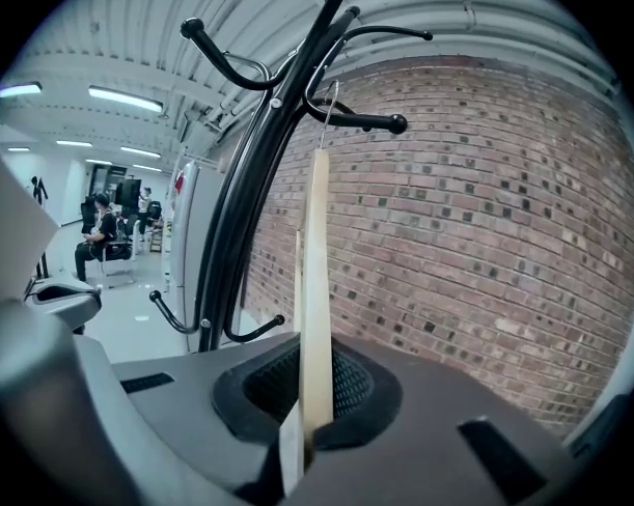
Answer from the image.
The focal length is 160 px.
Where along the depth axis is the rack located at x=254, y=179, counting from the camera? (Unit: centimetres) 13.9 centimetres
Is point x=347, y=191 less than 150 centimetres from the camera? yes
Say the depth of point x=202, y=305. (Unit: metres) 0.152 metres
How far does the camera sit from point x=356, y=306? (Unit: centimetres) 74.0 centimetres
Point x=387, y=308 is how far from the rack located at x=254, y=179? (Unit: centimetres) 71.2 centimetres
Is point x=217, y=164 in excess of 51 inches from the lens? yes
